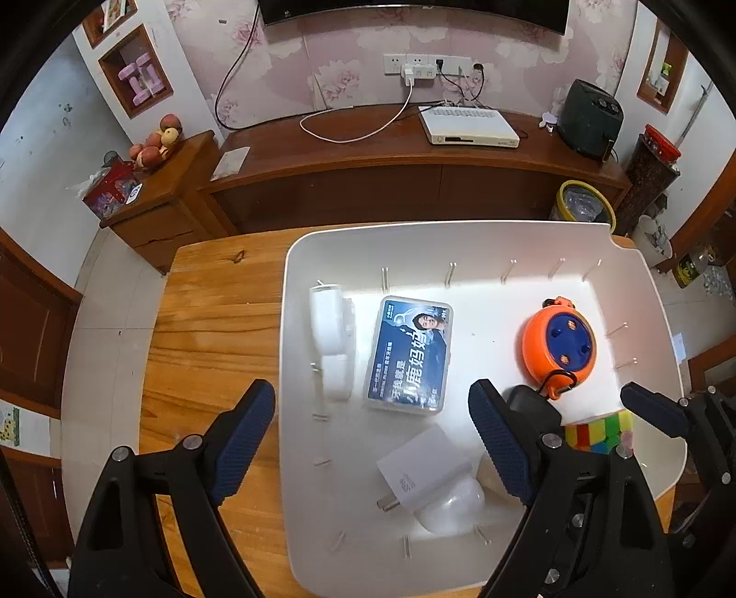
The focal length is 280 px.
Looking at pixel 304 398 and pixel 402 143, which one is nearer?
pixel 304 398

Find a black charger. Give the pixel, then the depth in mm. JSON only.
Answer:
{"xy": [529, 405], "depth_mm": 185}

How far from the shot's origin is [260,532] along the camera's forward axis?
0.581 ft

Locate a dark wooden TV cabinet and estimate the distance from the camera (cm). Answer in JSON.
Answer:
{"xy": [414, 157], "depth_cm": 76.4}

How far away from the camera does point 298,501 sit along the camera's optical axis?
135mm

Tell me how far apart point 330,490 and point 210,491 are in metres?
0.166

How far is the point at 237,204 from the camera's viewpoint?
95.6 centimetres

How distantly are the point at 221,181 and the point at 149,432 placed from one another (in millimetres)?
883

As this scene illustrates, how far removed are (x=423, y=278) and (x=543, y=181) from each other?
90.9 centimetres

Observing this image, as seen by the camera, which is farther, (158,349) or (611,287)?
(158,349)

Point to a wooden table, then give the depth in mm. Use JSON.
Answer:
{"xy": [207, 322], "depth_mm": 265}

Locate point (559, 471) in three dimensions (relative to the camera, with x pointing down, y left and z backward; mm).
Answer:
(45, -52, -55)

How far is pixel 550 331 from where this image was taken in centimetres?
19.6

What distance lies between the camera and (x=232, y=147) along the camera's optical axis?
916 millimetres

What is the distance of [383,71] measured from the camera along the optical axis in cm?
79.0

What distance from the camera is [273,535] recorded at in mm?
176

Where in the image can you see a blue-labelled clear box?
[410,354]

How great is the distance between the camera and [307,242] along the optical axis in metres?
0.192

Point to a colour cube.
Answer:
[598, 433]

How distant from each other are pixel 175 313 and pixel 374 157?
722 mm

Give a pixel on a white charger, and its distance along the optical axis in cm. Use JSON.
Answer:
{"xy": [423, 469], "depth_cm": 16.4}

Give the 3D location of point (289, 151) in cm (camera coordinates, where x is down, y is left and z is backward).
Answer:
(-53.7, 27.2, -83.7)

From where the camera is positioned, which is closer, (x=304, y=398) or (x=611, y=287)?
(x=304, y=398)
